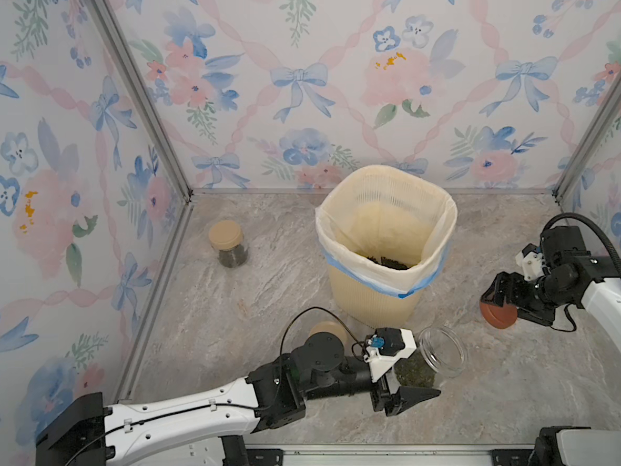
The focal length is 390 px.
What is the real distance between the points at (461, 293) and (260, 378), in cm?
61.6
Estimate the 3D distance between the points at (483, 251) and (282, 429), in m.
0.687
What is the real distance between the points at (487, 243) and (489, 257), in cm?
5.5
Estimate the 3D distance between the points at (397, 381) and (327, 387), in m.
0.135
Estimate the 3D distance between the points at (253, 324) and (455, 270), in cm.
54.2
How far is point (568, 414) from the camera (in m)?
0.829
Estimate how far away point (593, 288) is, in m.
0.557
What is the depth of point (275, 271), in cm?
105.3
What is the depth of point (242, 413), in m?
0.517
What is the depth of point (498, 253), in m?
1.086
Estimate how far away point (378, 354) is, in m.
0.552
